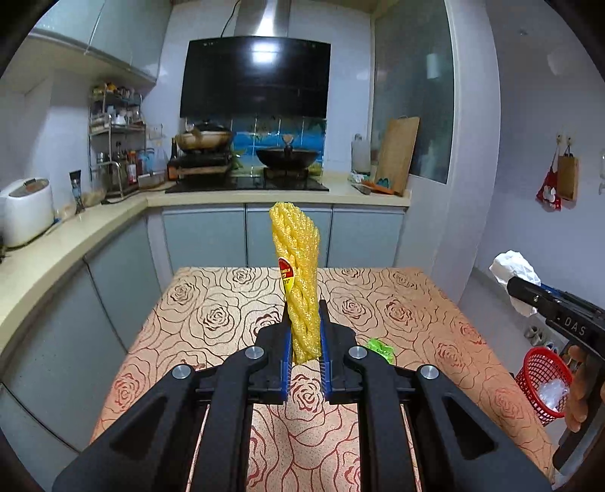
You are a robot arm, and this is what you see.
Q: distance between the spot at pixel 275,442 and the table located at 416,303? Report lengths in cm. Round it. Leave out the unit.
40
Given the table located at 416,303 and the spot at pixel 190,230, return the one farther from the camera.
spot at pixel 190,230
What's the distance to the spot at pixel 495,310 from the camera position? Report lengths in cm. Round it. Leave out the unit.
140
